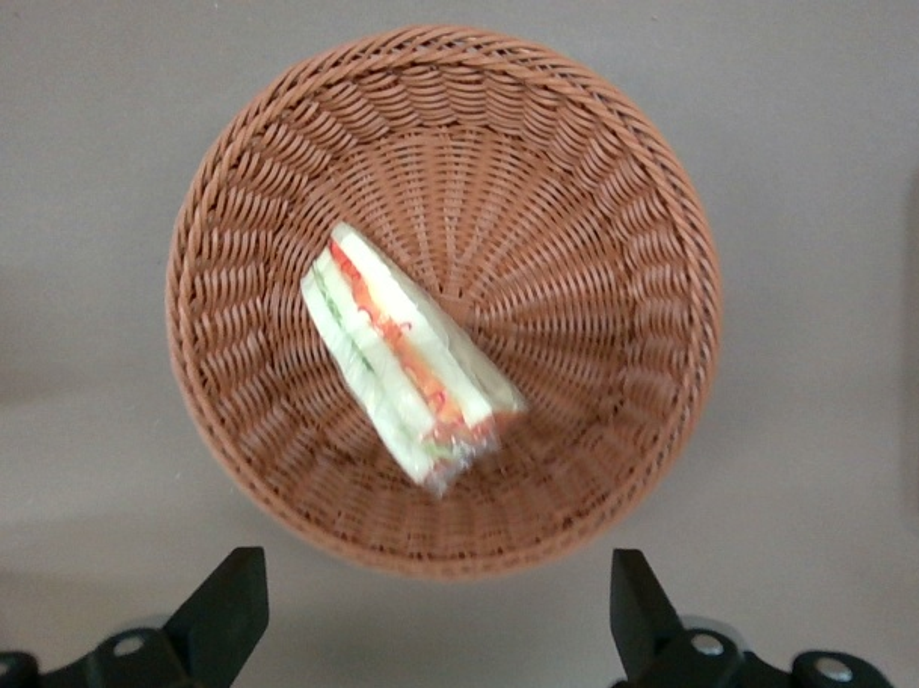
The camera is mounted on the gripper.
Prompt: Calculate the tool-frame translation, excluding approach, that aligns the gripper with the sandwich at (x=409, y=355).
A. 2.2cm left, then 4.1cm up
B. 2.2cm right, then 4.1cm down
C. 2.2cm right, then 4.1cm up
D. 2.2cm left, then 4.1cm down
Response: A

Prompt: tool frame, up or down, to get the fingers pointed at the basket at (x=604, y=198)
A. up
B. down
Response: A

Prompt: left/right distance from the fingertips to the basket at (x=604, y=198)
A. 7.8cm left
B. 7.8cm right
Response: B

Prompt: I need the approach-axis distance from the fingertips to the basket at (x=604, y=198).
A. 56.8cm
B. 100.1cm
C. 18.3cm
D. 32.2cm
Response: C

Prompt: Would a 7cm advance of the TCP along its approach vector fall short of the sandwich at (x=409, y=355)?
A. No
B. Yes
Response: B

